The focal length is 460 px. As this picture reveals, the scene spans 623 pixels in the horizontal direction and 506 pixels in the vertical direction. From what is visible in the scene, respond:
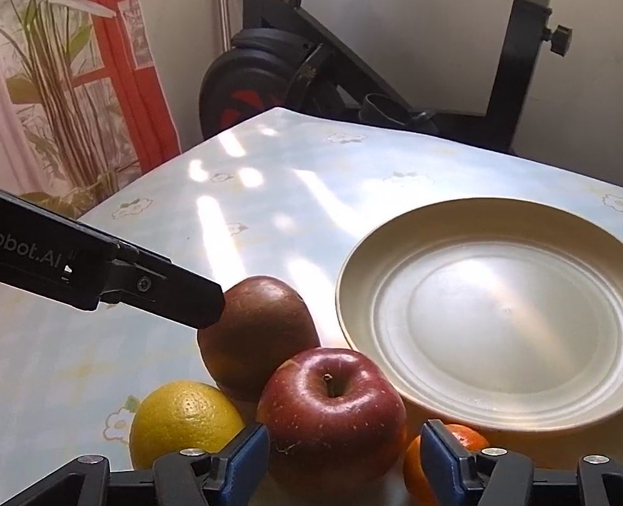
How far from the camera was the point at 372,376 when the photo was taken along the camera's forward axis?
0.153 meters

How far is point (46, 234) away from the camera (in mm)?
101

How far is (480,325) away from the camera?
254 millimetres

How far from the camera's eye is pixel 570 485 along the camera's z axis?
7.6 centimetres

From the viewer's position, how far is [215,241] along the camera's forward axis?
14.89 inches

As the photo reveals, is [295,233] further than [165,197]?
No

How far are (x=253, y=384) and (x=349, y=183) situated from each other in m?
0.257

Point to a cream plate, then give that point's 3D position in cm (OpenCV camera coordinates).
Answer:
(502, 315), at (11.1, 3.5, 25.6)

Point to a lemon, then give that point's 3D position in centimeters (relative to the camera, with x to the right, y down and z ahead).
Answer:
[185,421], at (-5.1, 6.5, 17.2)

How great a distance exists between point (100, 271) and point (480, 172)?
1.243ft

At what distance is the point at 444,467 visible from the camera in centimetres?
9.9

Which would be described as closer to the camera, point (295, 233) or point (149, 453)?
point (149, 453)

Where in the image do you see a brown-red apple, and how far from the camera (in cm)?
(256, 334), 20.5 cm

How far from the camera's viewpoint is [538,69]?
0.902 metres

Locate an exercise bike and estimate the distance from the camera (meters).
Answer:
(348, 62), 0.886 meters

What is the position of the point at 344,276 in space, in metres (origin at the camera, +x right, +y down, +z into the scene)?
(0.019, 0.014, 0.271)

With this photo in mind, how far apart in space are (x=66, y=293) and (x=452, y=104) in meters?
1.118

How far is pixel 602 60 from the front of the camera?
796mm

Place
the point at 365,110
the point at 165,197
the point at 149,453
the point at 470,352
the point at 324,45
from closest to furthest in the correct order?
the point at 149,453 < the point at 470,352 < the point at 165,197 < the point at 365,110 < the point at 324,45

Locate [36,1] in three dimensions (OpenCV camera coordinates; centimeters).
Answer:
(-45.4, -43.2, 59.3)

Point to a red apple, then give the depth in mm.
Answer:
(332,423), 134 mm

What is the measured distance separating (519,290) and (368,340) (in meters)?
0.104
